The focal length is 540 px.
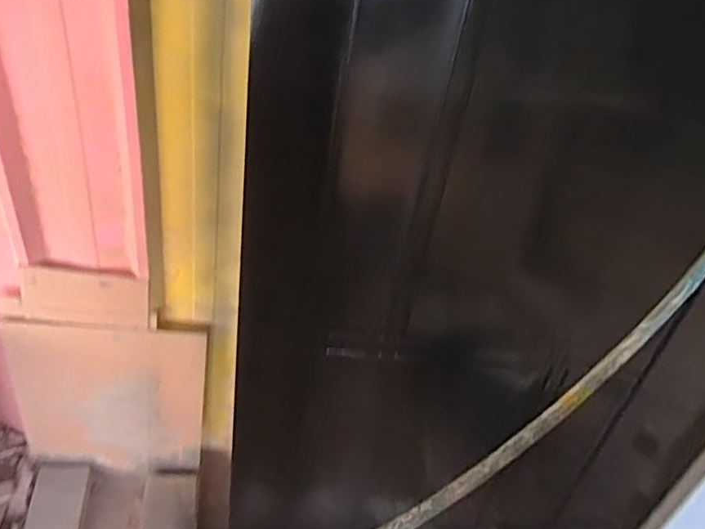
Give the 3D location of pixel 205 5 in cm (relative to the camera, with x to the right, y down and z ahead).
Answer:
(-22.2, -38.5, 75.2)

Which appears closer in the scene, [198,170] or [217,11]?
[217,11]

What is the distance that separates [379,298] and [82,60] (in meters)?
0.622

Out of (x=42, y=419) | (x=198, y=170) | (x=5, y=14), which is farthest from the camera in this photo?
(x=42, y=419)

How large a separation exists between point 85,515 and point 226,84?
1.266 metres

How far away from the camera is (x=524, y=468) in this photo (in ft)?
4.935

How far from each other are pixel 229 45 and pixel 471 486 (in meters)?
0.727

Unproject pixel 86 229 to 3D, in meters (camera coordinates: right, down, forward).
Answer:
(-0.548, -0.073, 1.023)

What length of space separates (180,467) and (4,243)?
0.817 metres

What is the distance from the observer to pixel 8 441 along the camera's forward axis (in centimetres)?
148.1

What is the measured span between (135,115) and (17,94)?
8.44 inches

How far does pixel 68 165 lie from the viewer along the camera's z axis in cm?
93.3

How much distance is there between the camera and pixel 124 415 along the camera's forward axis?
1416mm

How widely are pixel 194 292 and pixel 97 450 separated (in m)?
0.674

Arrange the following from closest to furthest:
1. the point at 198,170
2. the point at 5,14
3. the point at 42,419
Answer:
the point at 5,14, the point at 198,170, the point at 42,419

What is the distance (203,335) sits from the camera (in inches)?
49.14

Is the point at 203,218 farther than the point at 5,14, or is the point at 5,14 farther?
the point at 203,218

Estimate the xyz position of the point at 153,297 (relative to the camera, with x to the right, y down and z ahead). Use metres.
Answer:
(-0.445, 0.070, 1.134)

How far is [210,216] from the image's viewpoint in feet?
3.395

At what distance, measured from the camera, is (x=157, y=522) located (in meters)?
1.461

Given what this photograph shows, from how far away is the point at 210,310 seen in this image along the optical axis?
1.206m

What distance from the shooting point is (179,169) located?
3.093 ft

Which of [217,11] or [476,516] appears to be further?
[476,516]
